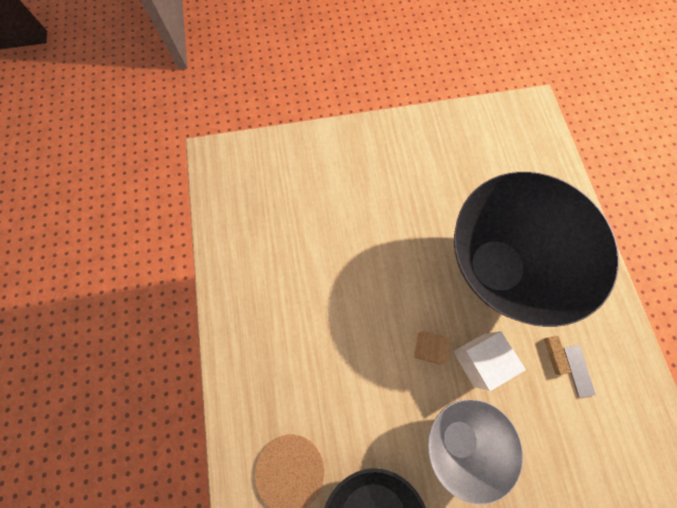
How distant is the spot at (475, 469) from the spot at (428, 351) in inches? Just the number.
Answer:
6.2
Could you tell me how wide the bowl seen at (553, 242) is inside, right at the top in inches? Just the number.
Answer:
7.9
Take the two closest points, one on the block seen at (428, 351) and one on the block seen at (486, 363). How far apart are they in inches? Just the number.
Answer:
0.7
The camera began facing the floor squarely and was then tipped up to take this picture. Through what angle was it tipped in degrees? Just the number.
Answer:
16
